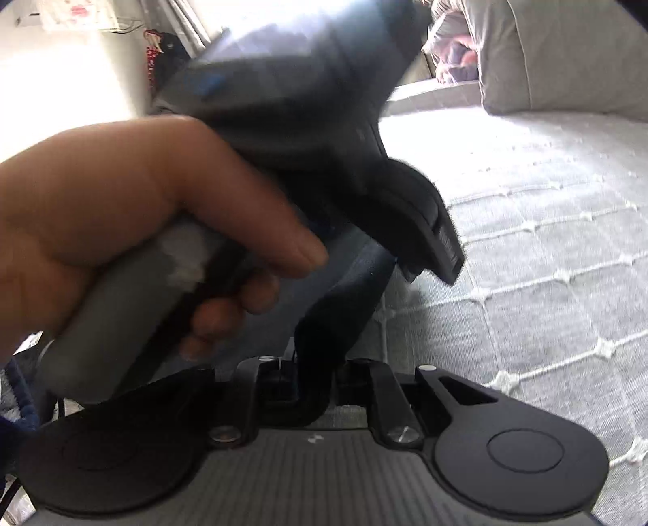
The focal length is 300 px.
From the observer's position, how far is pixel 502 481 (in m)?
0.037

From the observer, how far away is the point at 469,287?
18.8cm

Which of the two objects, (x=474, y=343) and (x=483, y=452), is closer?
(x=483, y=452)

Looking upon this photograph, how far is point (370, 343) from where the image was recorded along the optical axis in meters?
0.187

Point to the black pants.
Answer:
(324,348)

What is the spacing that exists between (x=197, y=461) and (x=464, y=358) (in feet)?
0.493

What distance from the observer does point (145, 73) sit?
174.1cm

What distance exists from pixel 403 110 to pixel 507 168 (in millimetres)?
479

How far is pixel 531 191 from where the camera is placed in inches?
9.38

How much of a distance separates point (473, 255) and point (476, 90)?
2.059 feet

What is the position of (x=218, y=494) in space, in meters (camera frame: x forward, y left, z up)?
(0.039, 0.016, -0.037)

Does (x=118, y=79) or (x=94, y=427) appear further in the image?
(x=118, y=79)

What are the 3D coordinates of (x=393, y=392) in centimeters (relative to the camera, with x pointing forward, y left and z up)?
(7.4, -2.2, -3.2)

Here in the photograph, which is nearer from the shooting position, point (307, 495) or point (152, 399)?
point (307, 495)

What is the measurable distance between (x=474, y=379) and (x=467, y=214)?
172 millimetres

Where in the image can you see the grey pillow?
(567, 60)

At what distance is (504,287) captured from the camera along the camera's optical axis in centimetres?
17.3

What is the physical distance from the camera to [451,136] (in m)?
0.428

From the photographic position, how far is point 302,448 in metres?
0.053
